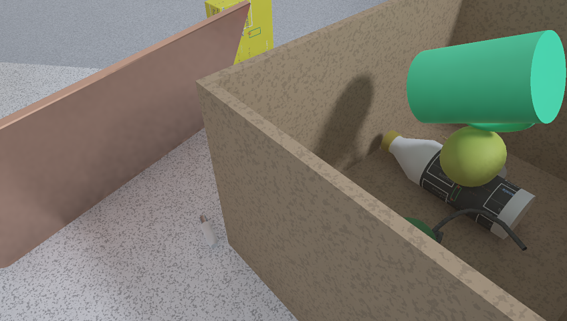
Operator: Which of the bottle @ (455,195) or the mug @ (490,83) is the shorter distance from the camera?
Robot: The mug
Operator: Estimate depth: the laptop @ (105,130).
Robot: 40.6 cm
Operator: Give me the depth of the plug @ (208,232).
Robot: 45.6 cm
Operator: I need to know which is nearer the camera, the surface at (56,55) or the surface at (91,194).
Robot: The surface at (91,194)
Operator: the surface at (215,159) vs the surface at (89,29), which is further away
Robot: The surface at (89,29)
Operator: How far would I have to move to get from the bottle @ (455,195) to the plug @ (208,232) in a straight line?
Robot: 29.1 cm
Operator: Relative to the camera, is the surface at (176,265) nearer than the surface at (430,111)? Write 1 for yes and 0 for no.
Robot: 0
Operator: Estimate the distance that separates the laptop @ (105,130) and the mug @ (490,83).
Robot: 36.5 cm
